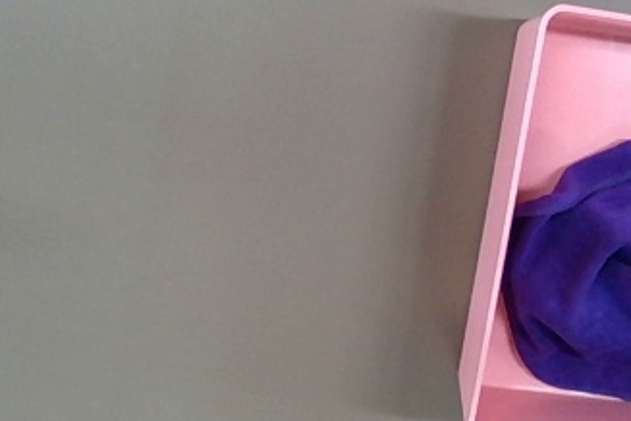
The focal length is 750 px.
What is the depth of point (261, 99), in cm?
57.2
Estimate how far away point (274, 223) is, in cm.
59.3
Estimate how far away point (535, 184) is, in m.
0.593
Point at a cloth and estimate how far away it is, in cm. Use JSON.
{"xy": [608, 269], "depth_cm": 56.5}
